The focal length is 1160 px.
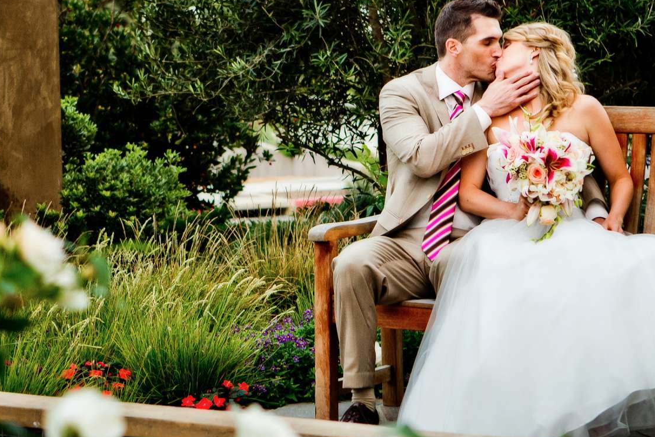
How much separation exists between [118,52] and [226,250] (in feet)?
13.4

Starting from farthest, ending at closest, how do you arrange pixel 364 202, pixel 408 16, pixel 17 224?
pixel 364 202
pixel 408 16
pixel 17 224

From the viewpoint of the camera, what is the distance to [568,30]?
640 cm

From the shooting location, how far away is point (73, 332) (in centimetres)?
446

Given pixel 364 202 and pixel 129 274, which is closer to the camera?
pixel 129 274

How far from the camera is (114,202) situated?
26.0 feet

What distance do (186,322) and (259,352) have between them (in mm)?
357

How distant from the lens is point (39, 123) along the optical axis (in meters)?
7.93

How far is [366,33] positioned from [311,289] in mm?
1702

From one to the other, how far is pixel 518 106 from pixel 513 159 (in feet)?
1.22

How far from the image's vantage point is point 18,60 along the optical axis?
25.9 feet

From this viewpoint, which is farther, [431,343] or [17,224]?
[431,343]

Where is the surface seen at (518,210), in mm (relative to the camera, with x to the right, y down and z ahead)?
(677, -29, 4195)

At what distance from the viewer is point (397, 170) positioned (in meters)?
4.39

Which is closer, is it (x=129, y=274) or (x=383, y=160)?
(x=129, y=274)

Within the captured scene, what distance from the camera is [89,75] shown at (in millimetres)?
9657

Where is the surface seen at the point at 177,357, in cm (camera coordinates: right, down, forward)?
(-56, 52, 431)

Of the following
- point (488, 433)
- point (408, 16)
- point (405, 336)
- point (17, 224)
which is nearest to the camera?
point (17, 224)

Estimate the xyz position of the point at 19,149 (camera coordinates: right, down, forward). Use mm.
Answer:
(-2109, -476, 7866)

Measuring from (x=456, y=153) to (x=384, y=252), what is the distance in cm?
48

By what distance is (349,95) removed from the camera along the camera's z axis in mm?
7143

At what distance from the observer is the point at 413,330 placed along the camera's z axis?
497cm

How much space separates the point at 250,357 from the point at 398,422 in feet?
2.66
